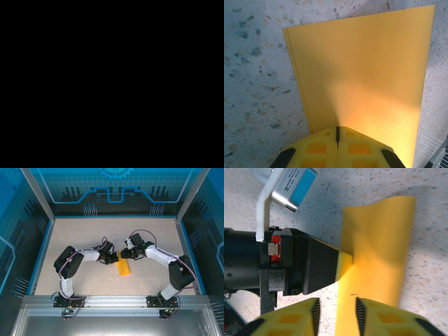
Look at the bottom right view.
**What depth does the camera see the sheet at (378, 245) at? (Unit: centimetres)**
15.0 centimetres

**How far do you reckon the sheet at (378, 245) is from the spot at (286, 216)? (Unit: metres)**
0.169 metres

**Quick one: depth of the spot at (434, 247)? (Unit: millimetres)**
134 millimetres

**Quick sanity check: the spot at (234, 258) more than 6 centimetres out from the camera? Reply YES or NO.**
YES

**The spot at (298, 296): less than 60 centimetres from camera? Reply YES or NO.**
YES

